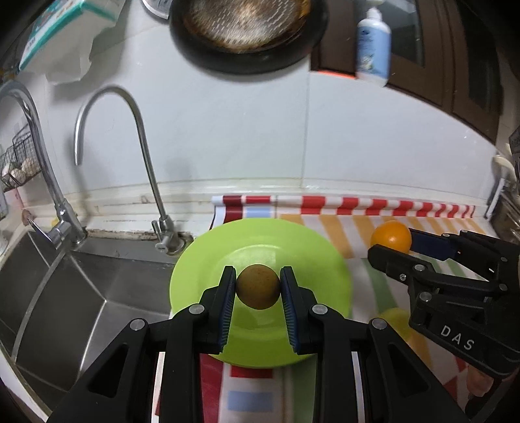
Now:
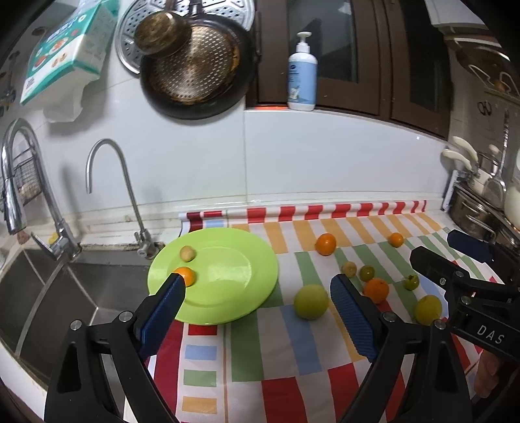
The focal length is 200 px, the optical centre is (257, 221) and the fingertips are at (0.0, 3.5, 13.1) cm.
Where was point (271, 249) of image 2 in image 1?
[337, 252]
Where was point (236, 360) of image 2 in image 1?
[301, 409]
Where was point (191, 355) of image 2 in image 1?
[236, 405]
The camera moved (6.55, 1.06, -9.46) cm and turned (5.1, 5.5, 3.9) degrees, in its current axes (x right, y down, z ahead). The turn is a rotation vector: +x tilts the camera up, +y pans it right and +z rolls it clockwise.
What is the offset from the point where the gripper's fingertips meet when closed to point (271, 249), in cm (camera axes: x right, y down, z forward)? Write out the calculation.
Same point in image 1: (337, 252)
Lens distortion: too large to triangulate
Estimated depth ≈ 35.2 cm
Right of the camera = (x - centre x) · depth / focal length = (271 - 257) · 35.2 / 200 = 2.5 cm
Down from the camera = (y - centre y) · depth / focal length = (249 - 221) · 35.2 / 200 = 4.9 cm
From the fingertips = (right, down, depth) - fingertips = (2.5, 4.9, 35.2) - (0.0, 3.5, 13.1) = (2.5, 1.4, 22.1) cm
Between the fingers? no
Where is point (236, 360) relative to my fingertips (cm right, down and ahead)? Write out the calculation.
Same point in image 1: (301, 409)
Lens distortion: too large to triangulate
Estimated depth ≈ 20.1 cm
Right of the camera ≈ -2.6 cm
Down from the camera ≈ 16.9 cm
From the fingertips = (right, down, depth) - fingertips = (-2.6, 16.9, 20.1) - (0.0, 3.5, 13.1) = (-2.6, 13.4, 7.0) cm
Between the fingers? no
